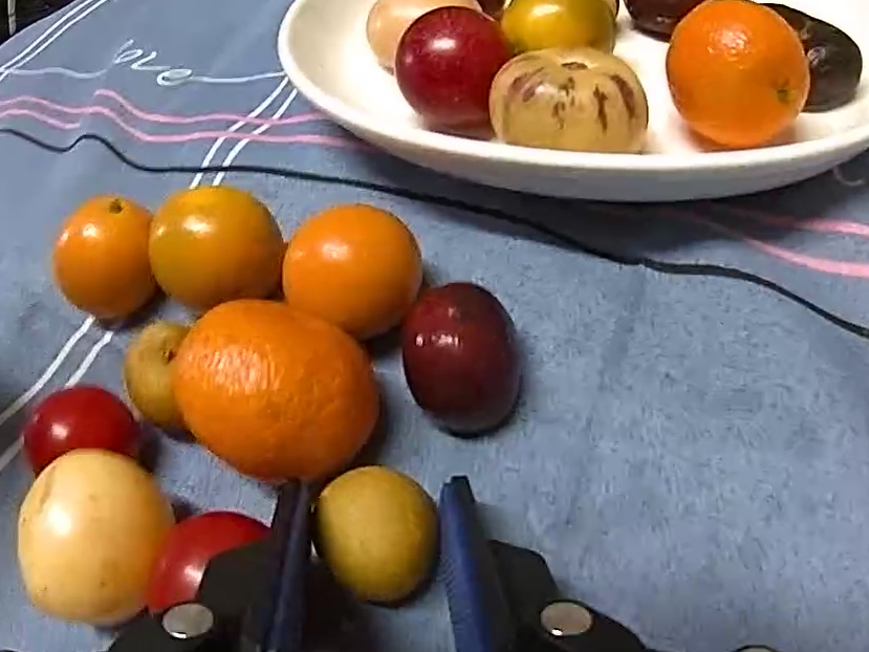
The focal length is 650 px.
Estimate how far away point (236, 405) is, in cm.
12.6
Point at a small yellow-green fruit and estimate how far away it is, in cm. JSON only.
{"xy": [378, 533], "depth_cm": 11.1}
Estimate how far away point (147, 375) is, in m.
0.152
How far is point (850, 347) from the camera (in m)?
0.124
